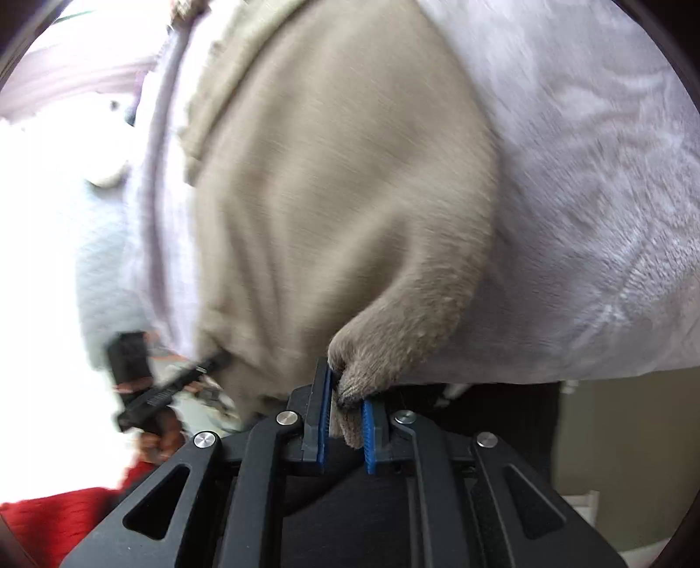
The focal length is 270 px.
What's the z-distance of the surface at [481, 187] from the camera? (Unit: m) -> Around 0.083 meters.
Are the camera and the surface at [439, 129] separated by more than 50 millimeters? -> yes
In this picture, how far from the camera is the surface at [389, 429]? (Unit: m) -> Roughly 0.075 meters.
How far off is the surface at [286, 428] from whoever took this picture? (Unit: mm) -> The camera is 71 millimeters from the surface at [286, 428].
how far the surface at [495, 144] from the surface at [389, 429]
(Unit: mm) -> They're about 111 millimeters apart.
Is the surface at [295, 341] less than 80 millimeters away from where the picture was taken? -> no
